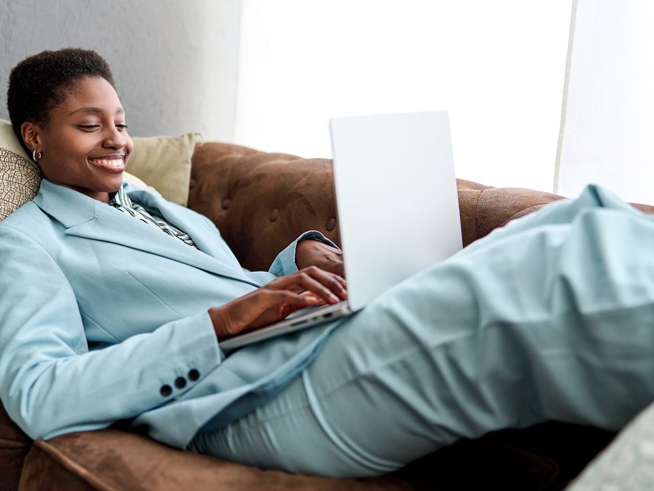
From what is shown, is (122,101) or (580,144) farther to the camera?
(122,101)

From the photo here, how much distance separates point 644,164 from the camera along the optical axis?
161 centimetres

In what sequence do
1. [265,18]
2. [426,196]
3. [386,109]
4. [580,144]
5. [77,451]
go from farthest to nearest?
[265,18] → [386,109] → [580,144] → [426,196] → [77,451]

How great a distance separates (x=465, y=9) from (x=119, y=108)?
1.07 metres

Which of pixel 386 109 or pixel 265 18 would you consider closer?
pixel 386 109

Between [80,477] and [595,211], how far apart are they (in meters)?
0.67

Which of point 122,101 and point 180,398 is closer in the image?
point 180,398

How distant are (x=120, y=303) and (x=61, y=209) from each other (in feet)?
0.77

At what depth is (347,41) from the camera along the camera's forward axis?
2307mm

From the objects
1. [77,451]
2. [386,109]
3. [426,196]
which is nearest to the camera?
[77,451]

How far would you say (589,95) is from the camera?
1.67 metres

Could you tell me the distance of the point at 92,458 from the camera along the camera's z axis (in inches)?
33.3

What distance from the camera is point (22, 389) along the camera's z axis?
3.05ft

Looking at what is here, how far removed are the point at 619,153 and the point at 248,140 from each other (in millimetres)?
1500

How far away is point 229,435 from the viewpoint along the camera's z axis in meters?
0.89

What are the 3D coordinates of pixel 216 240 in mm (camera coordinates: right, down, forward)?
(-256, -12, 1584)

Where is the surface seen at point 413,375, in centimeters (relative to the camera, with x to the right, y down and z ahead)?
(10, 14, 77)

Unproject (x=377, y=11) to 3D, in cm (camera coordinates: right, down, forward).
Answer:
(16, -75, 221)

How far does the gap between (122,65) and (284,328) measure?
68.8 inches

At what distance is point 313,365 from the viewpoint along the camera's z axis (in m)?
0.85

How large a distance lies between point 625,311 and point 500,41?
1.38 meters

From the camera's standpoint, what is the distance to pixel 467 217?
4.48ft

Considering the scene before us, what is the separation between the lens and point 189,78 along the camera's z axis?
2.59 metres
